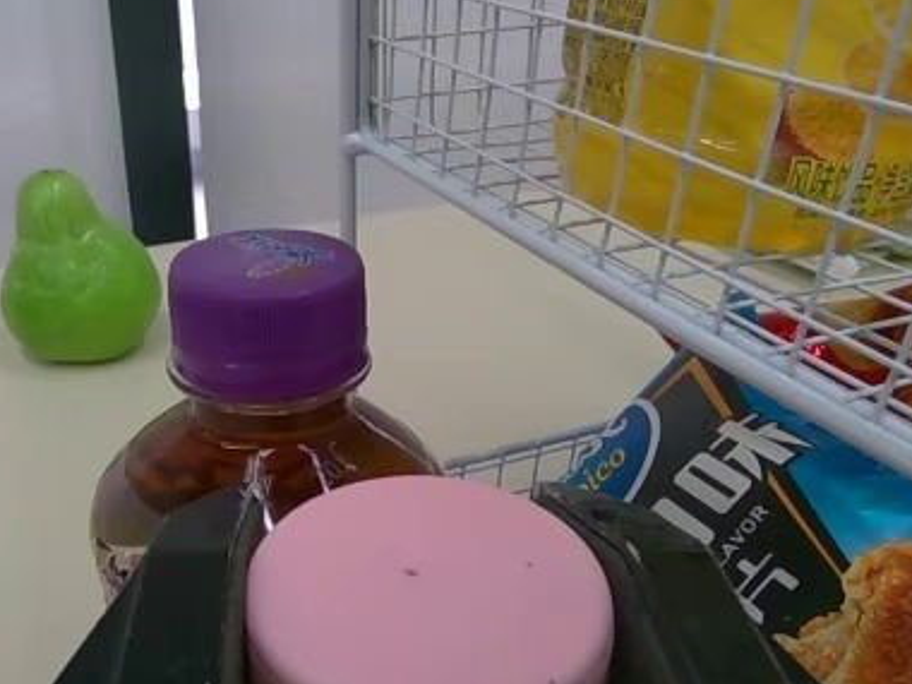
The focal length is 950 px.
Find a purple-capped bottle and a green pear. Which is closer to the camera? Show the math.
Purple-capped bottle: at (270, 318), depth ≈ 13.0 cm
Green pear: at (80, 272), depth ≈ 42.3 cm
Depths: 13.0 < 42.3
Closer to the camera: purple-capped bottle
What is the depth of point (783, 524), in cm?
17.2
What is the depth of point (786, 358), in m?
0.14
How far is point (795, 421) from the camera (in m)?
0.19
